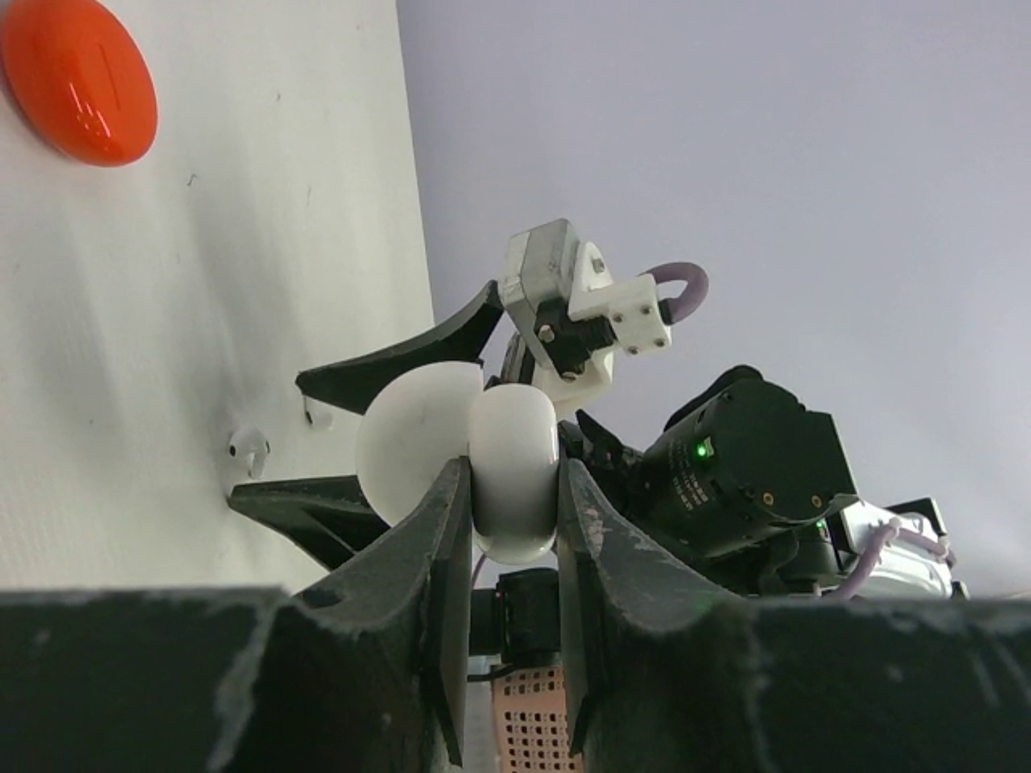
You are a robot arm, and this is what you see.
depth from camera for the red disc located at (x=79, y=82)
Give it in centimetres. Looks like 17.6 centimetres.
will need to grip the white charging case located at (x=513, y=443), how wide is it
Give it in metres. The white charging case located at (x=513, y=443): about 0.018 metres.
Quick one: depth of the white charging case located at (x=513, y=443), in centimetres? The white charging case located at (x=513, y=443) sits about 13.1 centimetres away.
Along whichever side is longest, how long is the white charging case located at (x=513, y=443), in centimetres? 4.0 centimetres or so.
